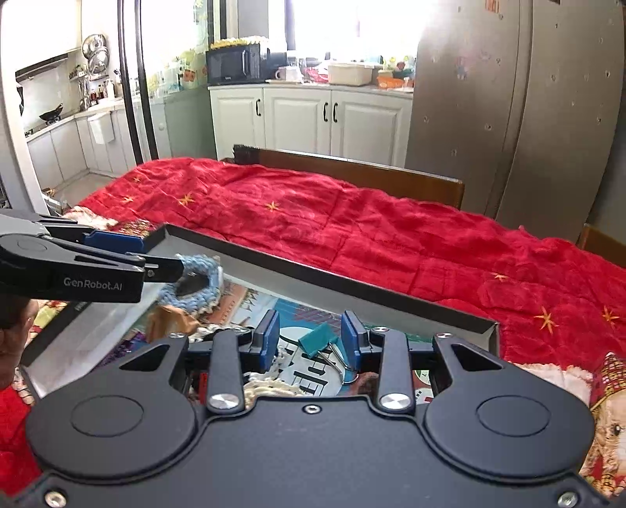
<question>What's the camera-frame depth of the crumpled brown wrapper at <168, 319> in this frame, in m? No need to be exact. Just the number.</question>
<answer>0.18</answer>
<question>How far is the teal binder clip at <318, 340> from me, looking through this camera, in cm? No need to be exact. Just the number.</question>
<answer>20</answer>
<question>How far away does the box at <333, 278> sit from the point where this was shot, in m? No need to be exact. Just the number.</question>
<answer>0.22</answer>
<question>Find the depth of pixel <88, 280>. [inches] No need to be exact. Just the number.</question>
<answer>4</answer>
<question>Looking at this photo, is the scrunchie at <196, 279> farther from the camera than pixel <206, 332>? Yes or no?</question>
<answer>Yes</answer>
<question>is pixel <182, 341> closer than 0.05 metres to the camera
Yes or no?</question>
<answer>No</answer>
